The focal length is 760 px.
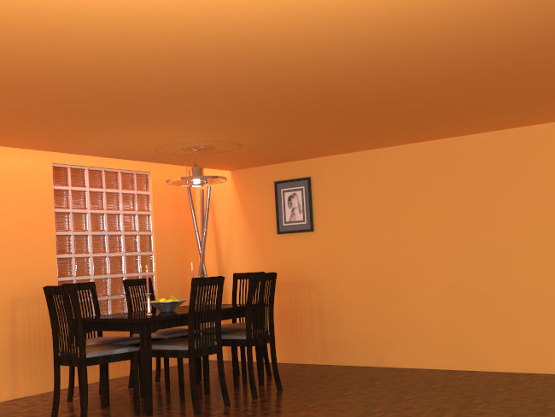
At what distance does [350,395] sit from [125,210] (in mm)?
2597

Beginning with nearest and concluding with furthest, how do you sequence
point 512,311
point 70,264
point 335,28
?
point 335,28, point 512,311, point 70,264

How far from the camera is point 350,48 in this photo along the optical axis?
123 inches

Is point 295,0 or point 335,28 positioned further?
point 335,28

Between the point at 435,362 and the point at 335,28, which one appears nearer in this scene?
the point at 335,28

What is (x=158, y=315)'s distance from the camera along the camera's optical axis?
463 centimetres

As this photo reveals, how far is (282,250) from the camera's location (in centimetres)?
652

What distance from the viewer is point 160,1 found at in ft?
7.97

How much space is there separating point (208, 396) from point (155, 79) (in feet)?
7.96

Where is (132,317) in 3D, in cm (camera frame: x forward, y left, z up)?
(459, 89, -67)

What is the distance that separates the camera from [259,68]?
3.35 metres

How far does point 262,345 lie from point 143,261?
1.60 metres

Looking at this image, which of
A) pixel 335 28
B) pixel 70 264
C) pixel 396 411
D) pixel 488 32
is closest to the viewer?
pixel 335 28

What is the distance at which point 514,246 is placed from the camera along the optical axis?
17.8ft

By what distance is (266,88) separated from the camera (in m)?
3.73

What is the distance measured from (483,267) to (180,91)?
2882mm

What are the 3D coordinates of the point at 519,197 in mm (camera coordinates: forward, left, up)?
(5410, -1690, 72)

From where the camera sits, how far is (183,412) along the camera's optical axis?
4.46m

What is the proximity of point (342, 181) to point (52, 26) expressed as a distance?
12.7 feet

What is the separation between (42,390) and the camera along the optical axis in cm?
543

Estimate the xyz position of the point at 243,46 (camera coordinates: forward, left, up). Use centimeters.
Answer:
(299, 13, 63)

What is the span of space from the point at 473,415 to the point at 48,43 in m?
2.82

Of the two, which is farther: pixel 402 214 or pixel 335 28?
pixel 402 214
